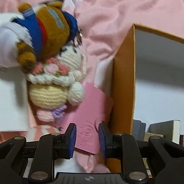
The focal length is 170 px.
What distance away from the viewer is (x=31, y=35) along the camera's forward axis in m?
0.156

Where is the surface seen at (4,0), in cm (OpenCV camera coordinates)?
(-13.6, -14.2, 20.4)

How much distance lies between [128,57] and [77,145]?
15.2 centimetres

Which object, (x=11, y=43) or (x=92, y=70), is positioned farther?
(x=92, y=70)

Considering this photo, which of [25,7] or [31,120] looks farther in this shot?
[31,120]

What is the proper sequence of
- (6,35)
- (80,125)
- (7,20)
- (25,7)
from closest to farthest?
(6,35) < (25,7) < (7,20) < (80,125)

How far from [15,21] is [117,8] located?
25.0 centimetres

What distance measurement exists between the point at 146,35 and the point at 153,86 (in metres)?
0.125

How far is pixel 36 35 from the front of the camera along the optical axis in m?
0.162

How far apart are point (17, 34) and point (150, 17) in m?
0.305

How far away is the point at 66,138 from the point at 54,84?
10.5 centimetres

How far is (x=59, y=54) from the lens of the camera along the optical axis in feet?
0.738

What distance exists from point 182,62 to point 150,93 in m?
0.097

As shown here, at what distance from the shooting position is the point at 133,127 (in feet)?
0.756

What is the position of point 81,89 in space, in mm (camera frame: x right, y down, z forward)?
(-14, -3, 222)

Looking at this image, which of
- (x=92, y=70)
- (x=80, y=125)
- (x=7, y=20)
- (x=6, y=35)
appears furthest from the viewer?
(x=92, y=70)

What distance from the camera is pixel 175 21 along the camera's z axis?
36.1cm

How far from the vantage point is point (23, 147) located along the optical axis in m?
0.086

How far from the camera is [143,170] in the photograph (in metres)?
0.064

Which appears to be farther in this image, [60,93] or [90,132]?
[90,132]

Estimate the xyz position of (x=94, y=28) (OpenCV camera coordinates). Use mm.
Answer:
(4, -123, 304)

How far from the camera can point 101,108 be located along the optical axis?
275 millimetres

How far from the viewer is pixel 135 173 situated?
0.062 metres
